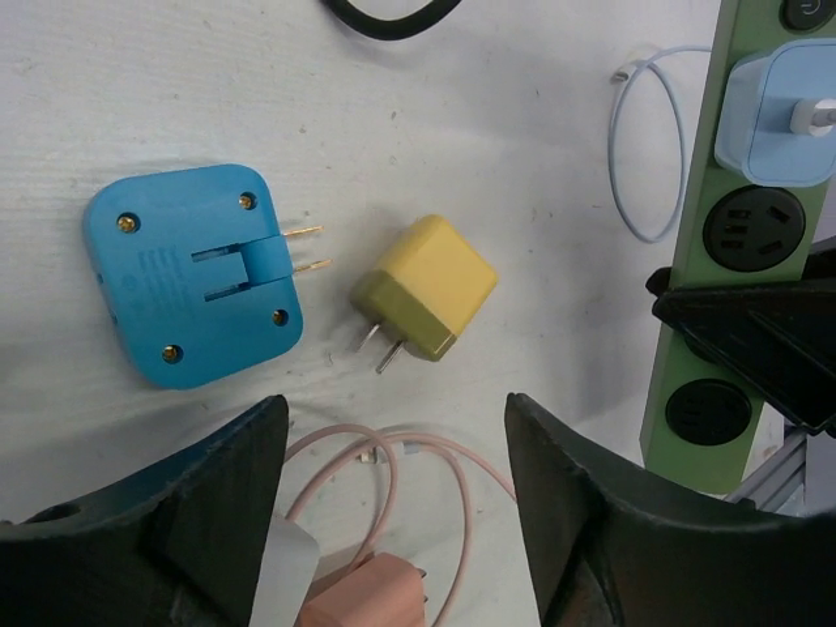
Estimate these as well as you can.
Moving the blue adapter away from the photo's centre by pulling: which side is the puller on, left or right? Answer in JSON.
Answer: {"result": "left"}
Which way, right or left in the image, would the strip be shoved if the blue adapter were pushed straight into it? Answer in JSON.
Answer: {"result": "right"}
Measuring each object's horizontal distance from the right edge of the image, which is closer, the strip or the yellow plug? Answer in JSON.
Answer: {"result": "the strip"}
